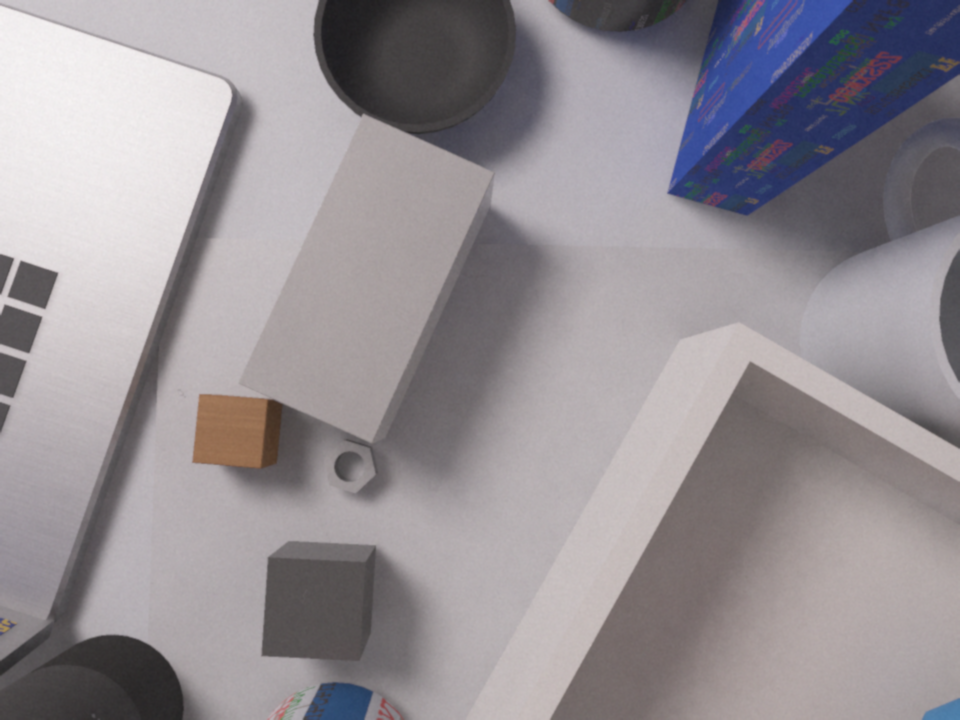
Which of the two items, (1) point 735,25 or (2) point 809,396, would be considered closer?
(2) point 809,396

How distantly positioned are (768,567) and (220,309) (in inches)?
10.01

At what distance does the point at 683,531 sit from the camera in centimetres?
34.1

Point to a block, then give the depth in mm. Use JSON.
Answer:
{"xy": [370, 280], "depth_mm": 298}

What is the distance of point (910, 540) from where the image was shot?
343 millimetres

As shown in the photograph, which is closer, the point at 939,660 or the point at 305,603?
the point at 305,603

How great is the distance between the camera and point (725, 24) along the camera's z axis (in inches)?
12.78

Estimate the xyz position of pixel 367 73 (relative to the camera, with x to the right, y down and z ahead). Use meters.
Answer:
(-0.048, -0.122, 0.348)

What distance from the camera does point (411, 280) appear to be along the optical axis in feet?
0.980

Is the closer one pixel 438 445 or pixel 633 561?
pixel 633 561

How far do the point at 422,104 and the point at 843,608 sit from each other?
276mm

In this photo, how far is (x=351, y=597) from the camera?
30.4 centimetres

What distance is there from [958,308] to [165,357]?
33.6 centimetres

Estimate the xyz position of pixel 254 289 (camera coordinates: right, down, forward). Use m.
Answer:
(-0.096, -0.030, 0.346)

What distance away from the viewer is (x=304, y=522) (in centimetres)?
34.1

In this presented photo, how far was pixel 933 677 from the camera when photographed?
13.37 inches

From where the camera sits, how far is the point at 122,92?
33.8 centimetres

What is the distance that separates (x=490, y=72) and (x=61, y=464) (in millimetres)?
237

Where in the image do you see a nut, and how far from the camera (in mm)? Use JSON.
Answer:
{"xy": [334, 470], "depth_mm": 333}
